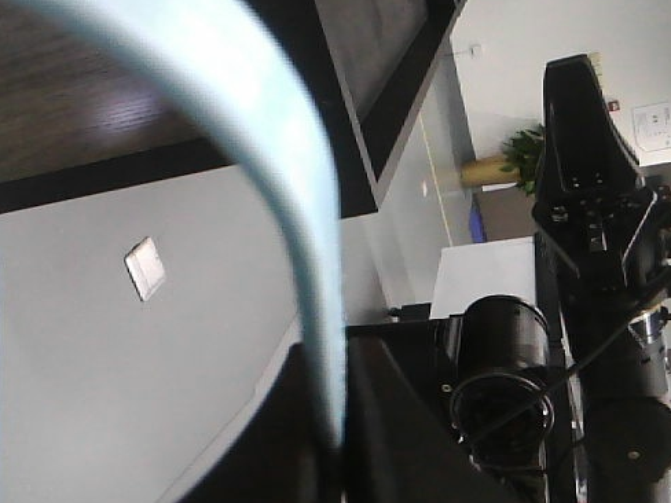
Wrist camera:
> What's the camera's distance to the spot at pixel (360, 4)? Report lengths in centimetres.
Roughly 107.6 cm from the viewpoint.
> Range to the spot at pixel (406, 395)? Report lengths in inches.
About 3.7 in from the camera.
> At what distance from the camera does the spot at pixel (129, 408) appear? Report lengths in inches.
It's roughly 59.4 in from the lens.
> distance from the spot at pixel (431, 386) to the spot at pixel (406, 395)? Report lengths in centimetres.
Approximately 39.1 cm.
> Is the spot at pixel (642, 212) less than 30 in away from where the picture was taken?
Yes
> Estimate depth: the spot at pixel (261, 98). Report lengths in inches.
Maybe 2.9 in.
